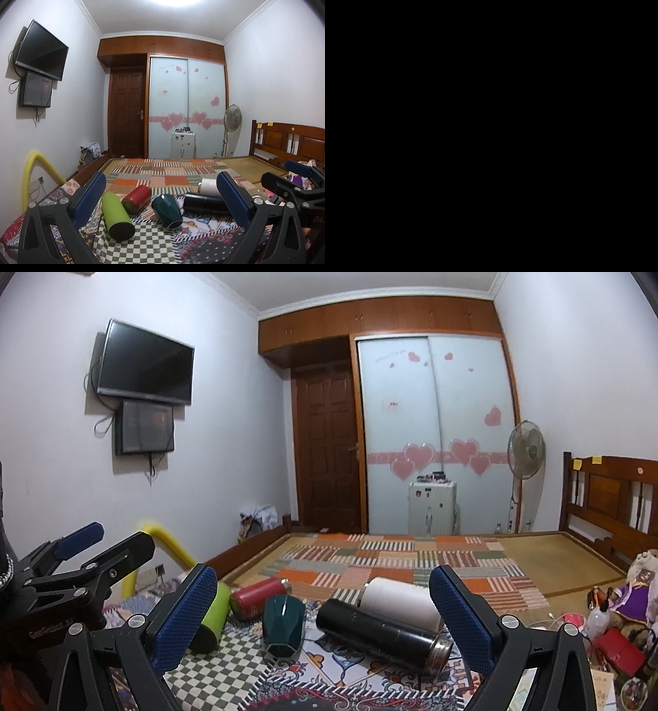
[request] How much distance lies between the bed at (244, 168) and the dark green faceted cup at (168, 210), point to point? A rough figure will do.
[reply] 123cm
[request] Compute the depth of the red bottle at (137, 199) in camera coordinates. A rough figure will do.
[reply] 36cm
[request] which is nearer, the black flask at (205, 204) or the white cup at (209, 187)
[reply] the black flask
[request] is the dark green faceted cup at (168, 210) closer than 70cm to the camera
Answer yes or no.
[reply] yes
[request] Between the lime green tumbler at (116, 214) and the bed at (244, 168), what's closest to the camera?
[reply] the lime green tumbler
[request] What's the distance from my viewpoint to point (203, 57)? A rough figure will do.
[reply] 220cm
[request] At what distance from the camera does point (218, 202) appear? A rough figure will do.
[reply] 32cm
